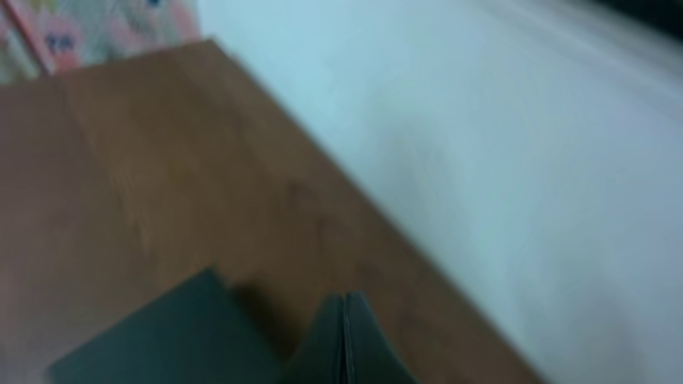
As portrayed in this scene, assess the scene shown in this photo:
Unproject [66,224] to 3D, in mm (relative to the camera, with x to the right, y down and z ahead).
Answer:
(-414, 52, 522)

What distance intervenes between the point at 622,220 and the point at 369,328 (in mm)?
391

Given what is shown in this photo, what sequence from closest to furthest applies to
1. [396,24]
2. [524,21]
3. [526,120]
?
[524,21] < [526,120] < [396,24]

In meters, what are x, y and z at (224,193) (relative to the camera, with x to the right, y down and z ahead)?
(-0.196, 0.005, 0.595)

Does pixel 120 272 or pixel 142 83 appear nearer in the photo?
pixel 120 272

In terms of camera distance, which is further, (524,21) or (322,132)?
(322,132)

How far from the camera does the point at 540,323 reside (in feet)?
1.56

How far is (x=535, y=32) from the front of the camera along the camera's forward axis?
1.140 ft

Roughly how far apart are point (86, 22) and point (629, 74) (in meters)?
1.14

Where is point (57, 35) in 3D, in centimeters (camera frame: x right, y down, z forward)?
(-72.3, -39.8, 88.1)

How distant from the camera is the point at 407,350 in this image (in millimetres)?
478

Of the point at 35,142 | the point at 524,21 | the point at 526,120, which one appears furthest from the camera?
the point at 35,142

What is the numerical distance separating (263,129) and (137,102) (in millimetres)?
263

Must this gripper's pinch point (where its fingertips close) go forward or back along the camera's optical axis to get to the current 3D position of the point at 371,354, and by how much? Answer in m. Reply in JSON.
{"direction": "back", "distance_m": 0.031}

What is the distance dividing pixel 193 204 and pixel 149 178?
97 millimetres

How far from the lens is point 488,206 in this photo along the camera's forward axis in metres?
0.47

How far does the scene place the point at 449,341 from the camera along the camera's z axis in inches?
19.43

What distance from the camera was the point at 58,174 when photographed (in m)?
0.57

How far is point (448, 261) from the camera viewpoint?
563 mm

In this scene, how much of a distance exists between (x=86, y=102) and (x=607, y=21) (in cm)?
83.3

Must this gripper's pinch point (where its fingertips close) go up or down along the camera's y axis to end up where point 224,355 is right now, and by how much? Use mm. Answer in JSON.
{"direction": "down", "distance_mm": 143}

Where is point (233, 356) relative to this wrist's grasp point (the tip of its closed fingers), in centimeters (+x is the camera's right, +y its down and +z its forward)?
(-11.3, 14.4, 27.5)

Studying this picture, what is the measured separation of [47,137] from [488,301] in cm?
80.5

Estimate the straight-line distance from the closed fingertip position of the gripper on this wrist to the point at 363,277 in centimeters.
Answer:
45.4

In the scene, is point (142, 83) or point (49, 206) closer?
point (49, 206)

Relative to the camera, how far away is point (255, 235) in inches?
21.82

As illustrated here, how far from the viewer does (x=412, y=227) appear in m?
0.60
